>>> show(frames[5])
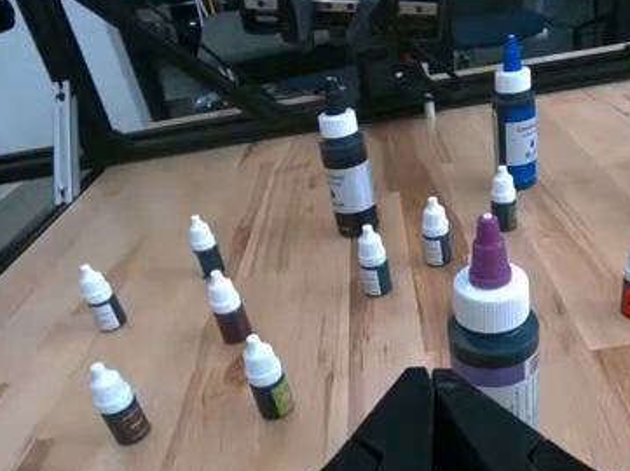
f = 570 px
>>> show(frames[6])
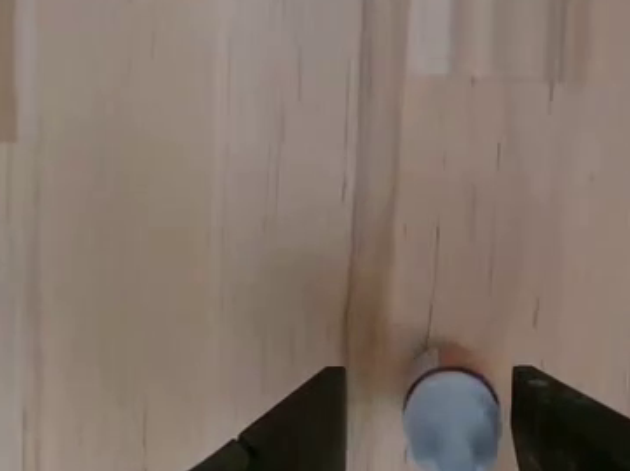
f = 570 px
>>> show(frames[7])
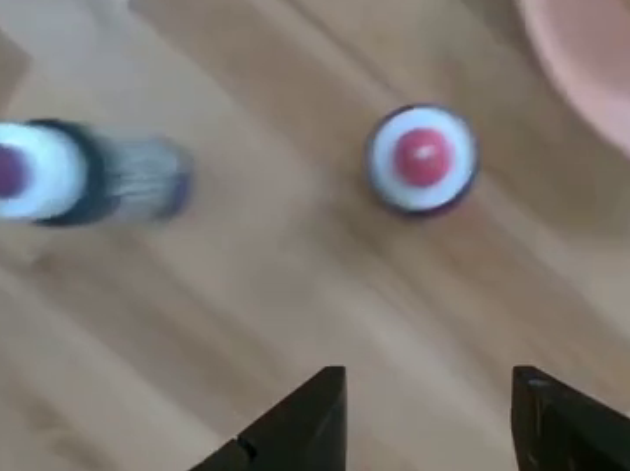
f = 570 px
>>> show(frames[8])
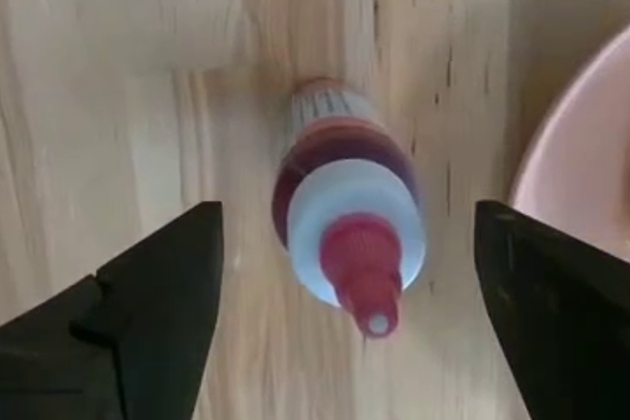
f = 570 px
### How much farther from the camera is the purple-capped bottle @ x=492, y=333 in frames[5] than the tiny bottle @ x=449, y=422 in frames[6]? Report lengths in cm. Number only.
10.4

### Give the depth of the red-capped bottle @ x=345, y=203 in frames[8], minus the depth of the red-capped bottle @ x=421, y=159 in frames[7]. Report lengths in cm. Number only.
-3.9

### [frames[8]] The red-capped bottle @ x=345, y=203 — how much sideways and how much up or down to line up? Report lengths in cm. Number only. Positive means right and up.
-0.2, 0.5

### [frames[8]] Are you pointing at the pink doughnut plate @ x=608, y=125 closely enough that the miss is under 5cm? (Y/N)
N.

